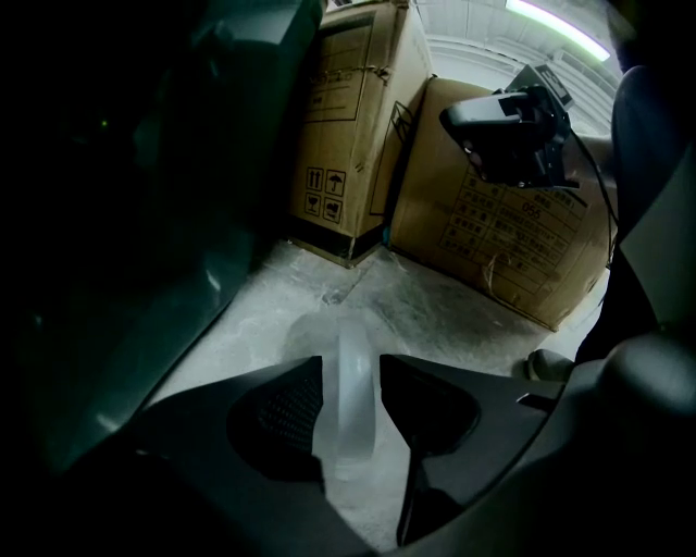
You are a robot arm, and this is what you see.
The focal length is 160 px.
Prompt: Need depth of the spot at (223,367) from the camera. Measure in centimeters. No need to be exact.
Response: about 15 cm

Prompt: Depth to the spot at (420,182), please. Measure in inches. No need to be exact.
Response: about 13 in

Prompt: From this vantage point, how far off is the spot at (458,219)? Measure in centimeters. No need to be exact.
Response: about 33 cm

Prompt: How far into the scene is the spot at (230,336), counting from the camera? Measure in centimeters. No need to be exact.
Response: about 19 cm

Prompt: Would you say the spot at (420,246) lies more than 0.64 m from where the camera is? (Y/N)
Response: N

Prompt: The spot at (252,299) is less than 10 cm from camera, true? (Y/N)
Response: N

